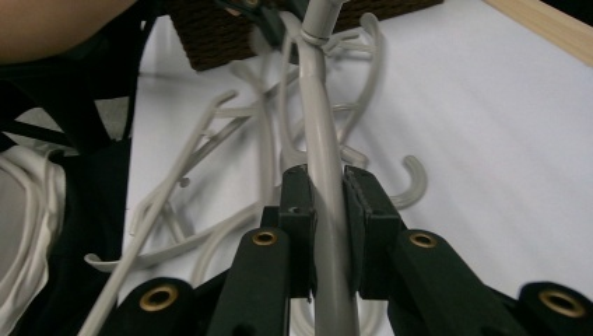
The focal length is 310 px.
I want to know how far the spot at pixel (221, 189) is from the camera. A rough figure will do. About 0.29 m.
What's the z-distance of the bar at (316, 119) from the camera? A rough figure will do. About 0.12 m.
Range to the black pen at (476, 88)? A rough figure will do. No black pen in view.
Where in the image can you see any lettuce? Can't see any lettuce.
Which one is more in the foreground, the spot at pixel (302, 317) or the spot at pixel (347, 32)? The spot at pixel (302, 317).
